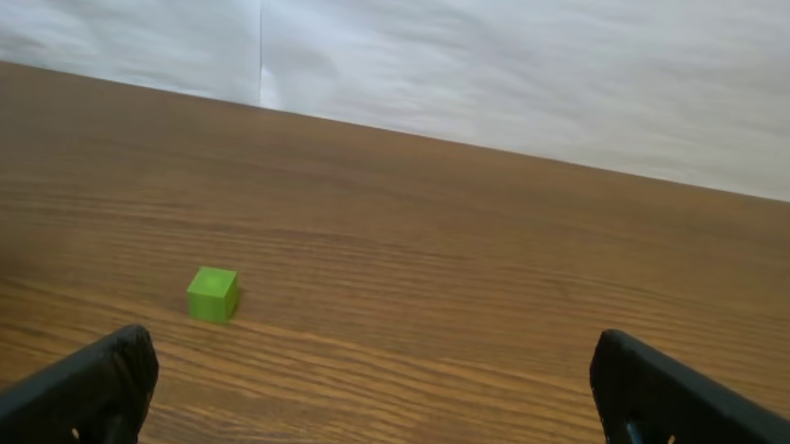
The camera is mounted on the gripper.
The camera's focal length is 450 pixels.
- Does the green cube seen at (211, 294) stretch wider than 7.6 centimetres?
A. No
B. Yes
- A
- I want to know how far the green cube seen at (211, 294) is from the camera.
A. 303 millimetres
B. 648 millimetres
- A
